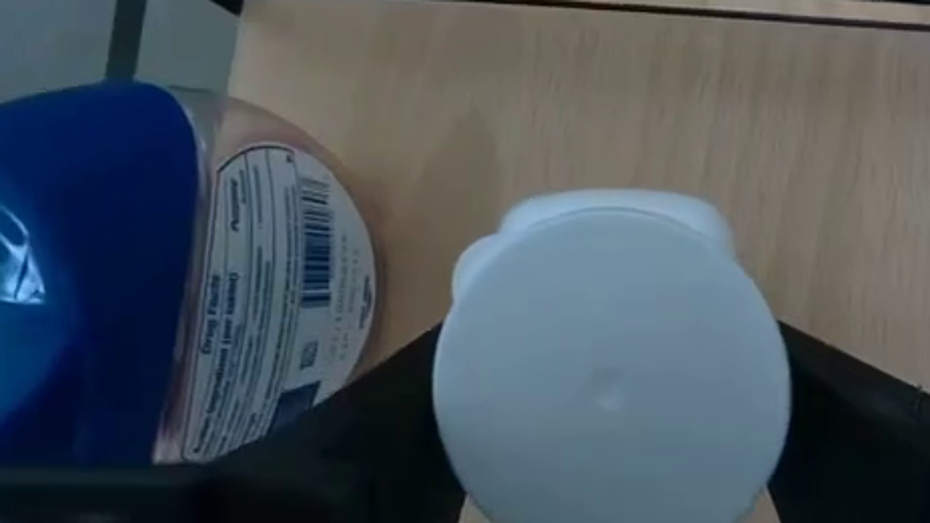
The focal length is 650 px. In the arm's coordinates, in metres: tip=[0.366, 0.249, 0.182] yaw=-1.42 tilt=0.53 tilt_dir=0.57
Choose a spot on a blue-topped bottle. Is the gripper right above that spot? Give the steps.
Blue-topped bottle: pixel (57, 307)
Where the gripper would land: (623, 345)
Error right in the picture ≈ -0.057 m
Error up in the picture ≈ 0.006 m
Picture right, in the arm's axes = (cos(yaw), sin(yaw)) = (cos(-1.42), sin(-1.42)) = (0.150, -0.989)
Picture up, in the arm's axes = (-sin(yaw), cos(yaw)) = (0.989, 0.150)
Move = error right × picture right + error up × picture up = -0.057 × (0.150, -0.989) + 0.006 × (0.989, 0.150) = (-0.003, 0.057) m
Target = tip + move = (0.366, 0.249) + (-0.003, 0.057) = (0.363, 0.306) m
Length of the move = √((-0.003)² + 0.057²) = 0.057 m
Lined up (within 0.02 m)? 0.057 ≥ 0.02, so no
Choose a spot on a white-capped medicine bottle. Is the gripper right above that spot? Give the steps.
White-capped medicine bottle: pixel (608, 347)
Where the gripper would land: (623, 345)
Error right in the picture ≈ 0.004 m
Error up in the picture ≈ 0.001 m
Picture right, in the arm's axes = (cos(yaw), sin(yaw)) = (cos(-1.42), sin(-1.42)) = (0.150, -0.989)
Picture up, in the arm's axes = (-sin(yaw), cos(yaw)) = (0.989, 0.150)
Move = error right × picture right + error up × picture up = 0.004 × (0.150, -0.989) + 0.001 × (0.989, 0.150) = (0.002, -0.004) m
Target = tip + move = (0.366, 0.249) + (0.002, -0.004) = (0.368, 0.245) m
Length of the move = √(0.002² + (-0.004)²) = 0.004 m
Lined up (within 0.02 m)? 0.004 < 0.02, so yes
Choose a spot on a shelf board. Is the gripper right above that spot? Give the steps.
Shelf board: pixel (722, 105)
Where the gripper would land: (623, 345)
Error right in the picture ≈ 0.018 m
Error up in the picture ≈ 0.052 m
Picture right, in the arm's axes = (cos(yaw), sin(yaw)) = (cos(-1.42), sin(-1.42)) = (0.150, -0.989)
Picture up, in the arm's axes = (-sin(yaw), cos(yaw)) = (0.989, 0.150)
Move = error right × picture right + error up × picture up = 0.018 × (0.150, -0.989) + 0.052 × (0.989, 0.150) = (0.054, -0.010) m
Target = tip + move = (0.366, 0.249) + (0.054, -0.010) = (0.420, 0.239) m
Length of the move = √(0.054² + (-0.010)²) = 0.055 m
Lined up (within 0.02 m)? 0.055 ≥ 0.02, so no
